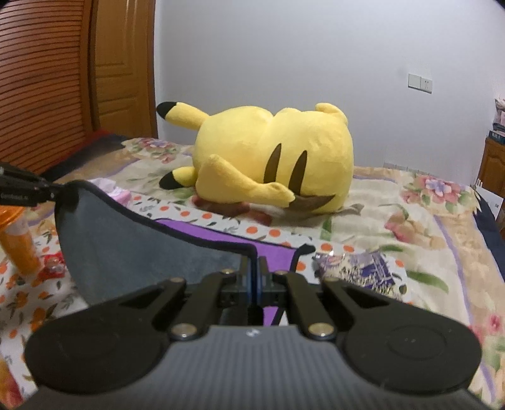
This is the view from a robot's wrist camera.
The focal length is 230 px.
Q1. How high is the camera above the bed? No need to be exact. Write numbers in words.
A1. Two hundred sixty-one millimetres

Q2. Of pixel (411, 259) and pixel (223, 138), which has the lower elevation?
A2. Pixel (411, 259)

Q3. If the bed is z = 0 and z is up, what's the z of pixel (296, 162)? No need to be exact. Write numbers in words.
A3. One hundred eighteen millimetres

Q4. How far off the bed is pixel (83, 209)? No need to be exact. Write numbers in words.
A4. One hundred fifty-one millimetres

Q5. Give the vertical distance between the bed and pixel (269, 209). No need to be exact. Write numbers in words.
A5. Zero millimetres

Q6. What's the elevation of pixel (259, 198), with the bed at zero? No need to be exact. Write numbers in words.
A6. Fifty-three millimetres

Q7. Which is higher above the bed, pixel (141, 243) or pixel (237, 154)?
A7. Pixel (141, 243)

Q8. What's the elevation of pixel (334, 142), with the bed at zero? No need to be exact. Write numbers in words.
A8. One hundred sixty-four millimetres

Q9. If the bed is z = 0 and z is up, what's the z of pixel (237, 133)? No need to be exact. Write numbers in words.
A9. One hundred sixty-one millimetres

